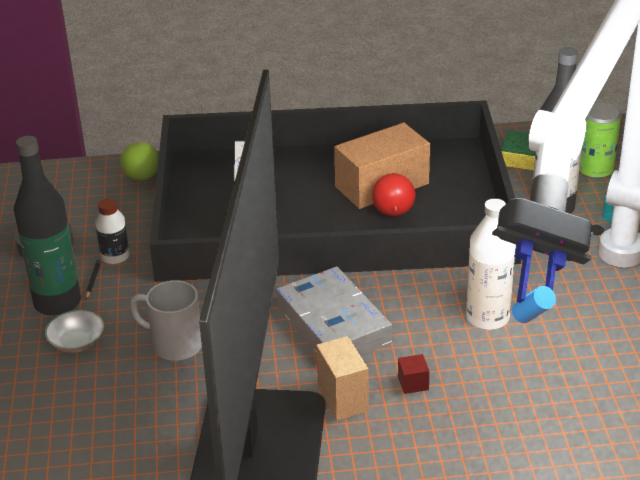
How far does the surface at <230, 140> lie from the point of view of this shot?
2.38 m

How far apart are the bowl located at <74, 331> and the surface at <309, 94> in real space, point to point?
2.08 m

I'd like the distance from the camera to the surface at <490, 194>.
2.25 m

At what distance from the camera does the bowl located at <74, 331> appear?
1.98 m

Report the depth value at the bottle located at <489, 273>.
1.90 m

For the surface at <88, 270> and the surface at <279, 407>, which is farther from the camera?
the surface at <88, 270>

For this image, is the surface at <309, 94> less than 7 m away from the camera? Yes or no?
yes

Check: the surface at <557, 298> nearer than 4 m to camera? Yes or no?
yes

